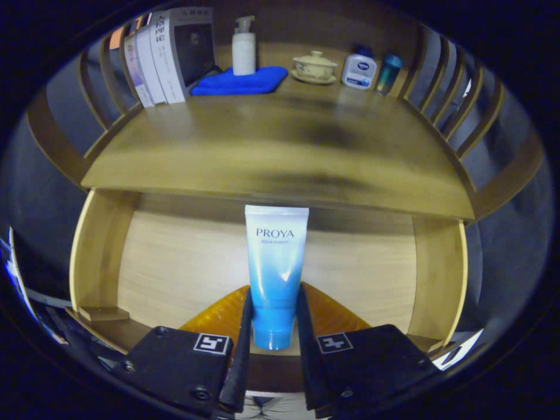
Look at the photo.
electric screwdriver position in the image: Not in view.
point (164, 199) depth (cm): 26.9
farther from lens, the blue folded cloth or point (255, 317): blue folded cloth
